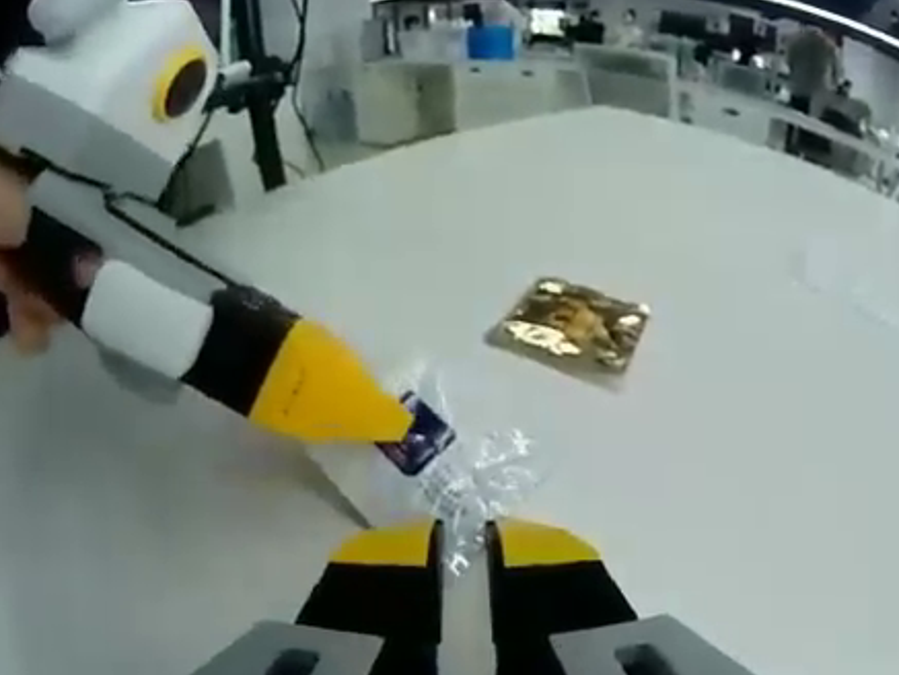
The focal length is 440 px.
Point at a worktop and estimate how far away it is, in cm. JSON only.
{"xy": [803, 433], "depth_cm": 14.2}
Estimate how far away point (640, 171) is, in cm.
41.3
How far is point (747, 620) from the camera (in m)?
0.088
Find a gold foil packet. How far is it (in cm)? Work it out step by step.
Pixel: (568, 326)
Opposite edges: (514, 306), (636, 343)
Apparent span = sqrt((636 - 514)**2 + (343 - 306)**2) = 127 px
Actual span ~ 6.3 cm
Distance = focal length * actual span / apparent span = 440 * 6.3 / 127 = 21.8 cm
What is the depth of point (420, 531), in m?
0.100
